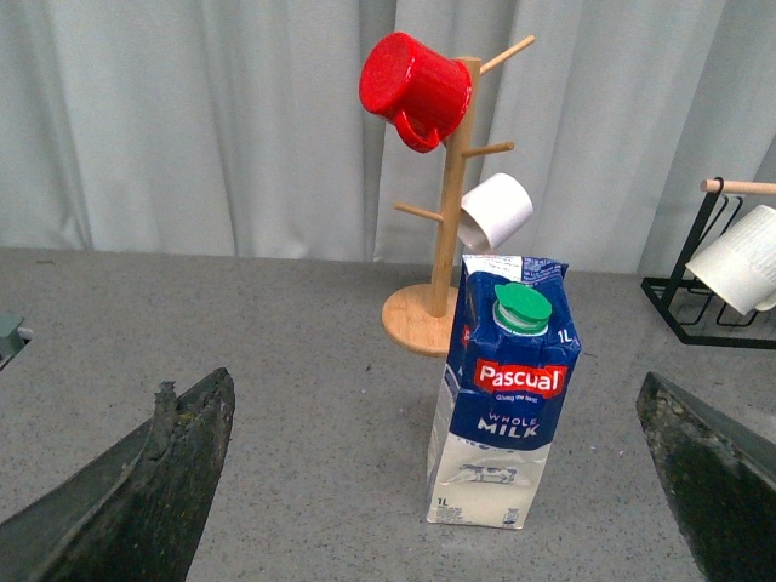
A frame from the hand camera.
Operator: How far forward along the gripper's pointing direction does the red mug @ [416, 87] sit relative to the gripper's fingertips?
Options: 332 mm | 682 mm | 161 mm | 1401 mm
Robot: 332 mm
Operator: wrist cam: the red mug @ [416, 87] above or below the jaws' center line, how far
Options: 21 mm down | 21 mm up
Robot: 21 mm up
